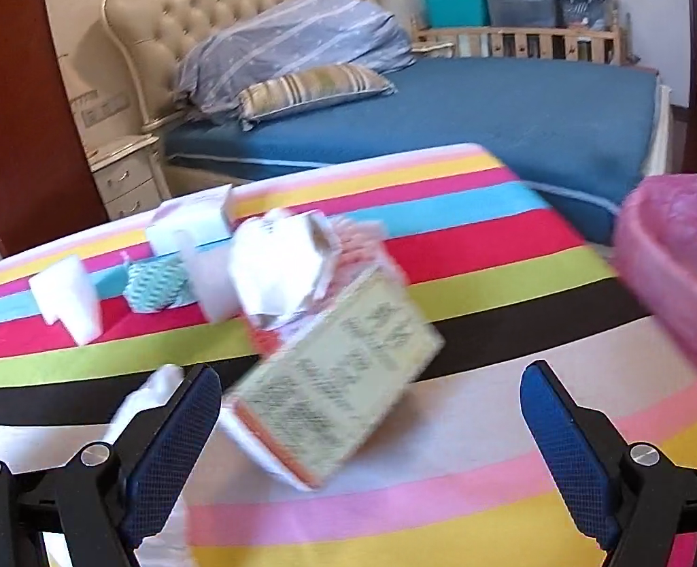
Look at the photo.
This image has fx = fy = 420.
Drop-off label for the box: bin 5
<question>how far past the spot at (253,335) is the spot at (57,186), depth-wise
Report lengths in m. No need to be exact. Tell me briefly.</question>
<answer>0.46m.</answer>
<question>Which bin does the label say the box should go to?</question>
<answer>Bin 5</answer>
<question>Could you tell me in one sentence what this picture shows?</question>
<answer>A gripper's two jaws reach over a table with a colourful striped cloth, where a box and some crumpled items lie, with a blue-covered bed in the background.</answer>
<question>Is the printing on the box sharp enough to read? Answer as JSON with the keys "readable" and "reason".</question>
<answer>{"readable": false, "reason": "the printing is blurred"}</answer>
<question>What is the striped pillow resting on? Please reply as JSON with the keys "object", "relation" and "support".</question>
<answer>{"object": "striped pillow", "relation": "on", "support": "bed"}</answer>
